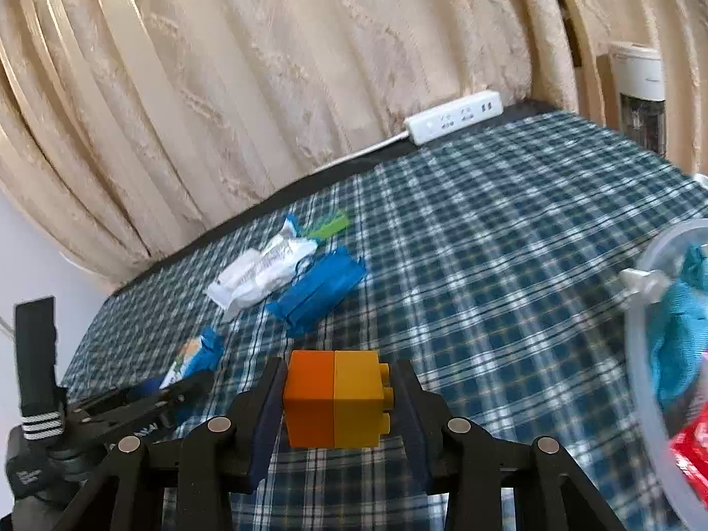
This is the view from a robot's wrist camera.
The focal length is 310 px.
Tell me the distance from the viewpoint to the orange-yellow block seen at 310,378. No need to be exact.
11 centimeters.
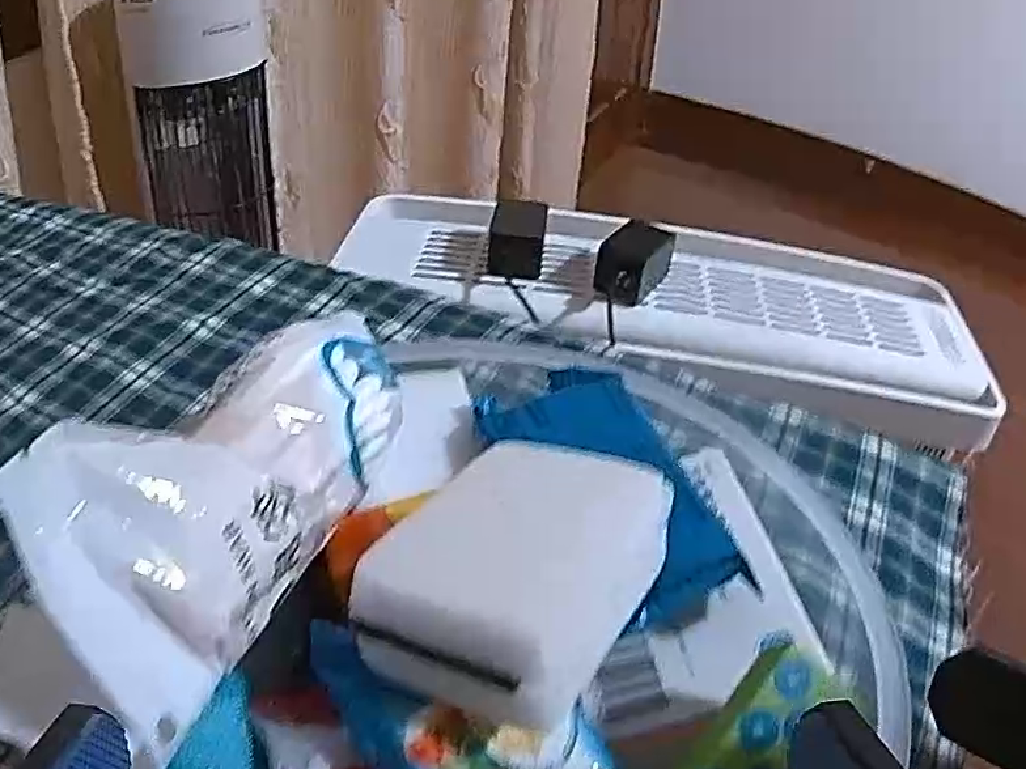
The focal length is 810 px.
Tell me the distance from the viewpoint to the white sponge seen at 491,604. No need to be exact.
14 centimeters.
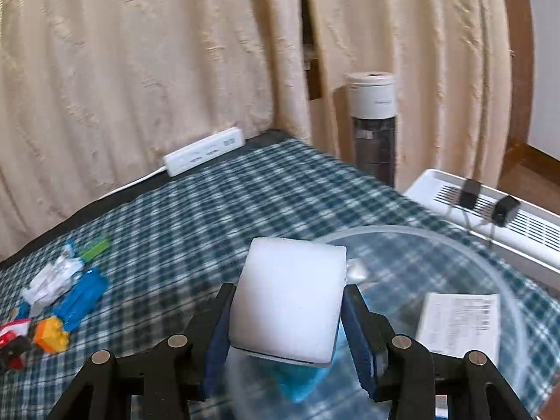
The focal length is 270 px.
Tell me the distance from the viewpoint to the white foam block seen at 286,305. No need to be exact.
11 centimeters.
